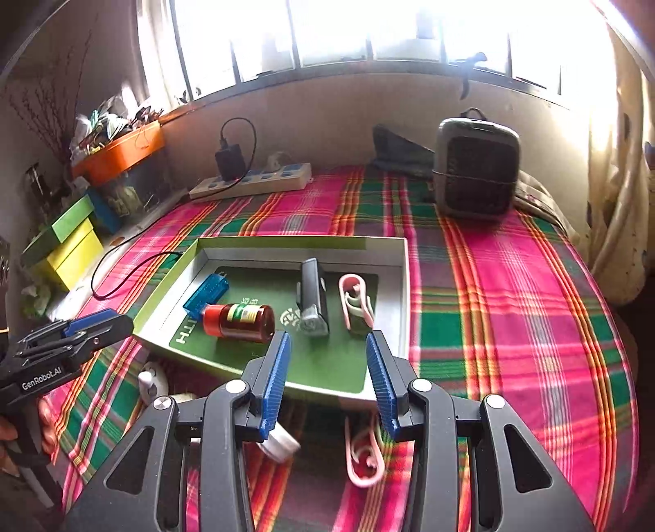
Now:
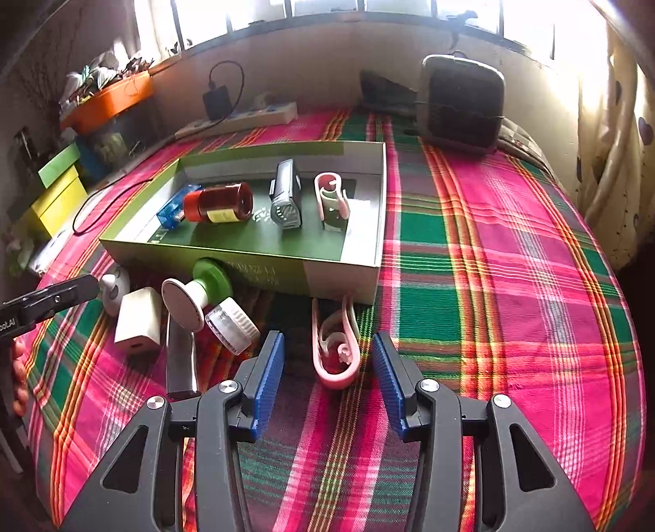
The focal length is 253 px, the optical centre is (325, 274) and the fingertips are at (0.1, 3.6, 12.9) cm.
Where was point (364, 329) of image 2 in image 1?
[387, 438]
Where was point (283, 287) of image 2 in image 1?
[317, 401]
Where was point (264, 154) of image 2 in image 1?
[286, 244]
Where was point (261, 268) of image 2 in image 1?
[299, 394]
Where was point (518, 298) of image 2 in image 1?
[522, 392]
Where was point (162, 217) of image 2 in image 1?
[188, 309]
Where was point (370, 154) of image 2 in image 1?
[391, 247]
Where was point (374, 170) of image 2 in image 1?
[395, 262]
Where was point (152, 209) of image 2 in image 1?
[175, 294]
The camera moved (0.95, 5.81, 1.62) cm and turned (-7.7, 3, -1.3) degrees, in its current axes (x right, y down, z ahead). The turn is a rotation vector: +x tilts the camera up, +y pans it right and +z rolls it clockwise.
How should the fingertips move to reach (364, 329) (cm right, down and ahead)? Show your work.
Same point in image 1: (387, 438)
Lens distortion: too large to triangulate
Depth ≈ 13.6 cm
Right of the camera = (x - centre x) · depth / focal length = (364 - 325) · 13.6 / 253 = 2.1 cm
Down from the camera = (y - centre y) · depth / focal length = (329 - 274) · 13.6 / 253 = 3.0 cm
Offset = (right, down, depth) - fingertips = (2.1, 3.0, 13.6) - (0.1, 3.6, 12.9) = (2.0, -0.6, 0.7) cm
Between the fingers? maybe
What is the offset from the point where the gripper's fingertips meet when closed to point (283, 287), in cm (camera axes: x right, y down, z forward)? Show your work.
Same point in image 1: (317, 401)
Lens distortion: too large to triangulate
Depth ≈ 14.6 cm
Right of the camera = (x - centre x) · depth / focal length = (283 - 325) · 14.6 / 253 = -2.4 cm
Down from the camera = (y - centre y) · depth / focal length = (287 - 274) · 14.6 / 253 = 0.8 cm
Offset = (right, down, depth) - fingertips = (-2.4, 0.8, 14.6) - (0.1, 3.6, 12.9) = (-2.5, -2.8, 1.7) cm
Between the fingers? no
